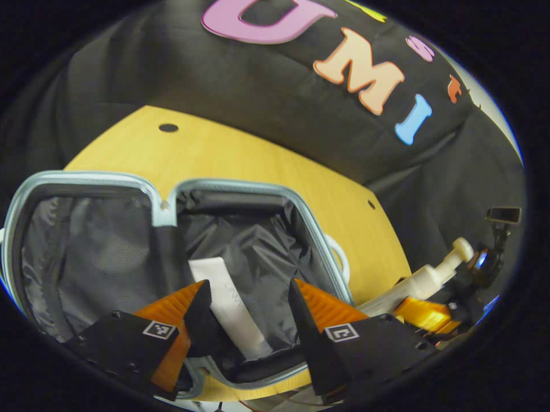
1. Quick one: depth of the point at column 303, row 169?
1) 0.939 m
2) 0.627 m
2
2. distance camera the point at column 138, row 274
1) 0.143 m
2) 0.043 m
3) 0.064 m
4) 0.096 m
1
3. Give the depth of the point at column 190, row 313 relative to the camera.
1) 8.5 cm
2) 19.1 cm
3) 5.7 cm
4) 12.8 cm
1
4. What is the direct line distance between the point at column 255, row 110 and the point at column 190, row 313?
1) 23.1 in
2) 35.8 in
1
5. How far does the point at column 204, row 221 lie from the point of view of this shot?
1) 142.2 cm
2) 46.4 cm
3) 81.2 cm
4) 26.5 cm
4
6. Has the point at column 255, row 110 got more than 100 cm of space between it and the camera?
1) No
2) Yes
1
